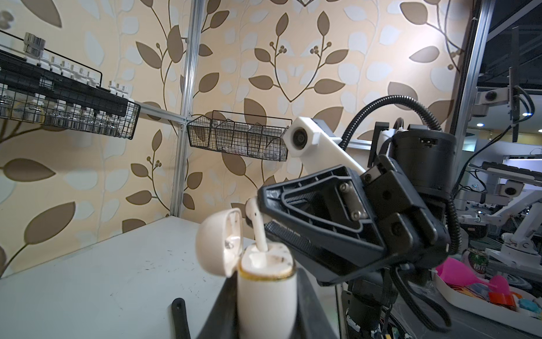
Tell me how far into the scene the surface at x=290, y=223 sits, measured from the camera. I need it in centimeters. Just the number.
11.4
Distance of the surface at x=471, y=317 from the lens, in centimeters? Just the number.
53.2
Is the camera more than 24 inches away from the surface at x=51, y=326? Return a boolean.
false
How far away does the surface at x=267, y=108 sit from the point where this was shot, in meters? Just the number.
0.804
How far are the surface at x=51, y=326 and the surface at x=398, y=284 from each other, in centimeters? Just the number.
53.9
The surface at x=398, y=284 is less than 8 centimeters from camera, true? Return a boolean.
false
